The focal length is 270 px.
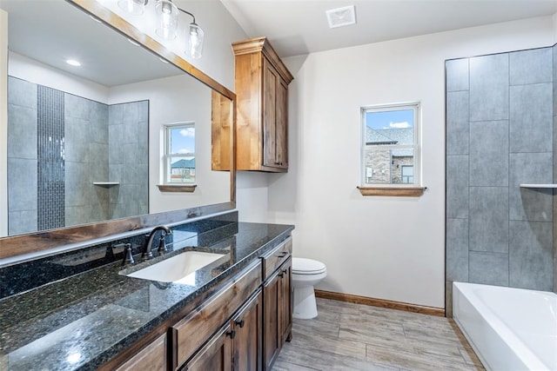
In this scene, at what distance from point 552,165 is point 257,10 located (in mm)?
2850

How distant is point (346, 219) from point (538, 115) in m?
1.90

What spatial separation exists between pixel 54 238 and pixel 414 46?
3.18m

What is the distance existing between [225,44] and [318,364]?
2555 mm

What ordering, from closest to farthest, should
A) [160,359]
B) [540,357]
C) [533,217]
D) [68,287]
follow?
[160,359] → [68,287] → [540,357] → [533,217]

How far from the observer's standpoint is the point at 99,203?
1.23 m

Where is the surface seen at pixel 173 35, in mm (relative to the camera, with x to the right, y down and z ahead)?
(-559, -803, 1463)

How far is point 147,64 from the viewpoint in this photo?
149cm

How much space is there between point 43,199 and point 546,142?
11.5 feet

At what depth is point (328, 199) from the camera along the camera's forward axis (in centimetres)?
300

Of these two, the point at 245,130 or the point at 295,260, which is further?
the point at 295,260

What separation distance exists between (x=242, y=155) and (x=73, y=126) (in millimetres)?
1298

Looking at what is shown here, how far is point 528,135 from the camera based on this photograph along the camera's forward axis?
7.91 ft

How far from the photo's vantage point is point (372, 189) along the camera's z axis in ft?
9.24

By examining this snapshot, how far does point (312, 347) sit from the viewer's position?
2.12m

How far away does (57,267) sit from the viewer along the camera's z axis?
3.39ft

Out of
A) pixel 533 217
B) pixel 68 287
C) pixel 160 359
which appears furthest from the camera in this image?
pixel 533 217

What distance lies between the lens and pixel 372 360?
198 centimetres

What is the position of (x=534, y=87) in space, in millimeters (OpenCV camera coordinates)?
(2240, -860, 2398)

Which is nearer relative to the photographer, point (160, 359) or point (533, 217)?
point (160, 359)

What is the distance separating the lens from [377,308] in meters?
2.79

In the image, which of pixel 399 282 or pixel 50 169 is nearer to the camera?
pixel 50 169

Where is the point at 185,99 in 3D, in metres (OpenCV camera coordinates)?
(-0.60, -0.56, 1.78)
